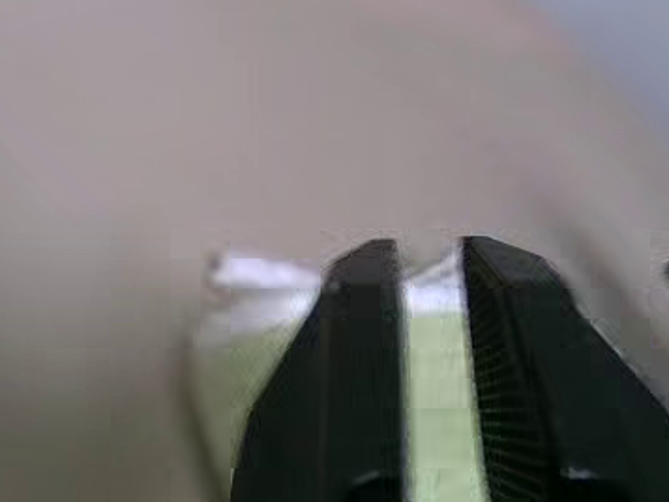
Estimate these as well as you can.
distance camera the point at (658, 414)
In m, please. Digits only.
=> 0.07
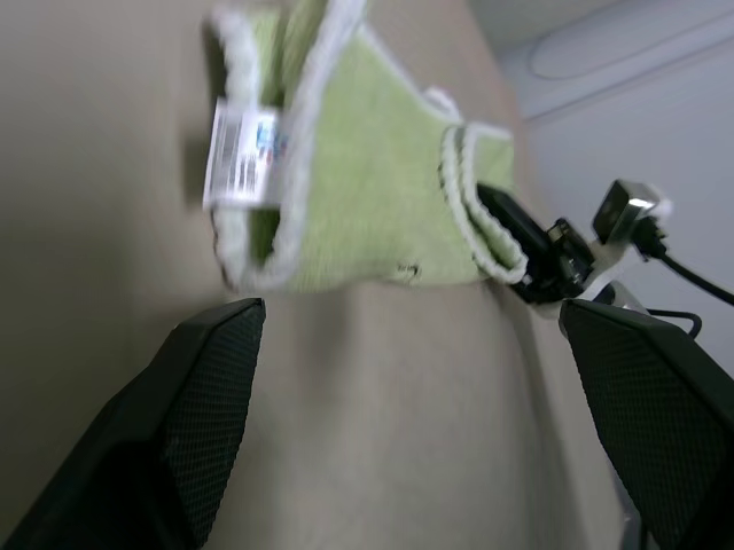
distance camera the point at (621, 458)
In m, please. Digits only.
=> 0.08
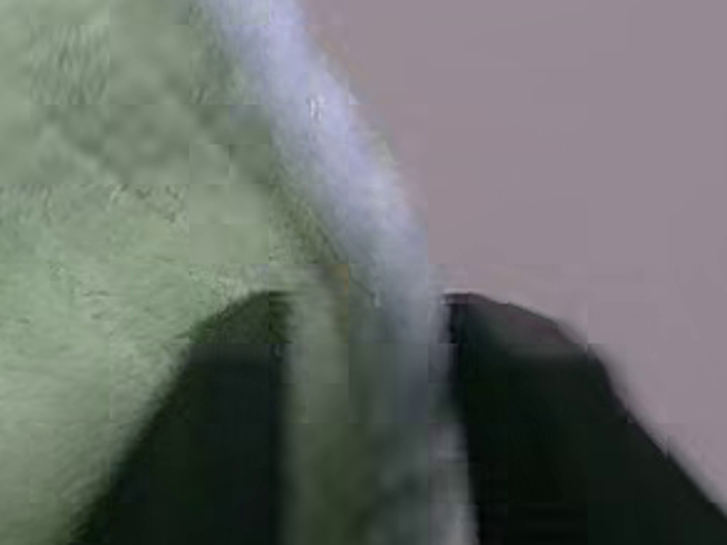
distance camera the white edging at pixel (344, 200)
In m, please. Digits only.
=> 0.10
